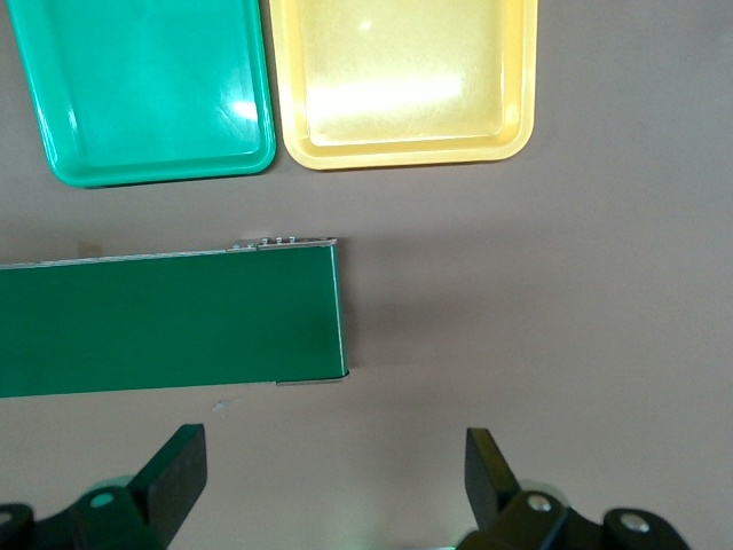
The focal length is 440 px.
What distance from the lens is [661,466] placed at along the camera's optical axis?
601mm

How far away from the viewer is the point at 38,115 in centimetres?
47.2

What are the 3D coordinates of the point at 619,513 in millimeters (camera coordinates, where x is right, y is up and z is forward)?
(57, -54, 100)

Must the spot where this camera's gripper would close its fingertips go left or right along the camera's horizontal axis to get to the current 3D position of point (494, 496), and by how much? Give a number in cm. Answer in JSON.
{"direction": "right", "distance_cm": 4.3}

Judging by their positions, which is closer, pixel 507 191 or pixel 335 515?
pixel 507 191

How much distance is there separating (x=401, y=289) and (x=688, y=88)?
385 millimetres

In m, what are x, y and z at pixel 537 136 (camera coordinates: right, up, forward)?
(0.188, 0.157, 0.494)

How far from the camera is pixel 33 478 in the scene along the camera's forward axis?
0.619 metres

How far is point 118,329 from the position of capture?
481 millimetres

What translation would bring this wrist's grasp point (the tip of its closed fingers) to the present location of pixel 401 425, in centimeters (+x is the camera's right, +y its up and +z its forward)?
(5.3, -13.8, 42.6)

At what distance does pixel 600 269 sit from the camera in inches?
20.95

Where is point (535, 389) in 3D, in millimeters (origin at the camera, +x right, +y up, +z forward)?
(216, -145, 574)

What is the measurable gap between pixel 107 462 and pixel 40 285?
0.939 feet

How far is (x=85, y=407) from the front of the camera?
58.9 cm

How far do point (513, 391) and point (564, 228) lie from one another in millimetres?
217

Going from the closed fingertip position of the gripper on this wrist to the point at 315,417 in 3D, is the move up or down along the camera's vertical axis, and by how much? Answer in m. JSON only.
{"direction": "down", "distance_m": 0.127}

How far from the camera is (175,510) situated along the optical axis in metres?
0.127

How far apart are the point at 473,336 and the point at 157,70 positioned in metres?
0.476

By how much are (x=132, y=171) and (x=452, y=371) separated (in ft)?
1.474

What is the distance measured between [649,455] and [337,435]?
16.76 inches

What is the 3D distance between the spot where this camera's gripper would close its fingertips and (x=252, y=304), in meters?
0.332

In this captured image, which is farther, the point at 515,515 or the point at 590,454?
the point at 590,454

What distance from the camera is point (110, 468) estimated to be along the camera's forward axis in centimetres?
61.4

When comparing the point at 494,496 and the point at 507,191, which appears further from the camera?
the point at 507,191

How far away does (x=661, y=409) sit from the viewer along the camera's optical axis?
57.9 centimetres

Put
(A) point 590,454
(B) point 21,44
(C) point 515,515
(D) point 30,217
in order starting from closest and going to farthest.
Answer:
(C) point 515,515
(B) point 21,44
(D) point 30,217
(A) point 590,454

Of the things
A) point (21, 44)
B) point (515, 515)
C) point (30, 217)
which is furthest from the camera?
point (30, 217)
